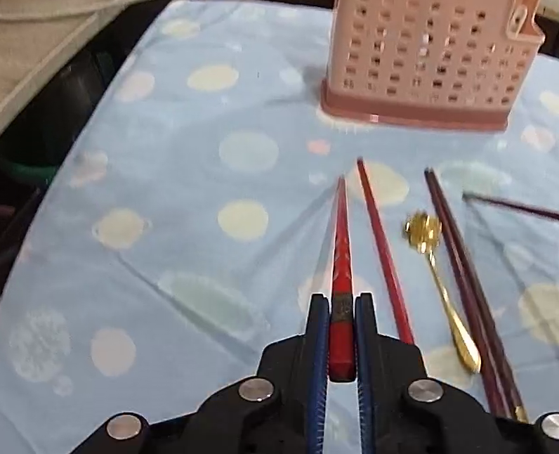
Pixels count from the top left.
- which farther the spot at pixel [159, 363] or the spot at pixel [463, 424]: The spot at pixel [159, 363].
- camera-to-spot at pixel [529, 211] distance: 0.31 m.
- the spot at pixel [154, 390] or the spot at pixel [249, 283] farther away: The spot at pixel [249, 283].
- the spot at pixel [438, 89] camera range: 0.34 m.
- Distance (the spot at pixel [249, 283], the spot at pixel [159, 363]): 0.08 m.
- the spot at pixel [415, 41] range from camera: 0.31 m.
